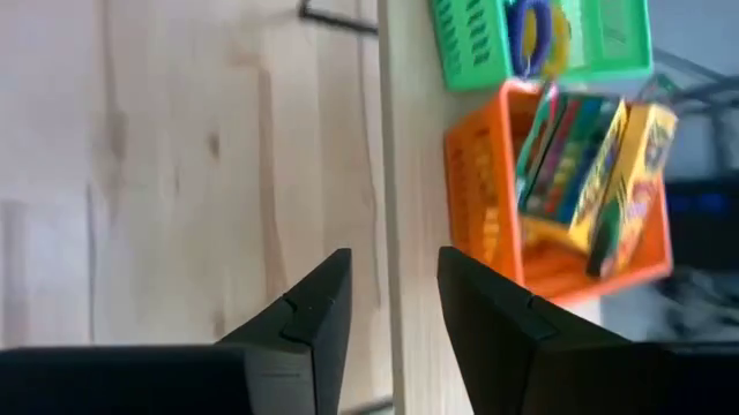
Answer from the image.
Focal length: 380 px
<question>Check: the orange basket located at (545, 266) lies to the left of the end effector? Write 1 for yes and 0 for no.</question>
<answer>0</answer>
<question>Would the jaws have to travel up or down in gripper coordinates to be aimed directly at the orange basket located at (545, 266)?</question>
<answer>down</answer>
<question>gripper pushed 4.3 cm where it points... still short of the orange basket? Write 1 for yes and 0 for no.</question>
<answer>1</answer>
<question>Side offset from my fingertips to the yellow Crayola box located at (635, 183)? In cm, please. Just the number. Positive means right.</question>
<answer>14</answer>
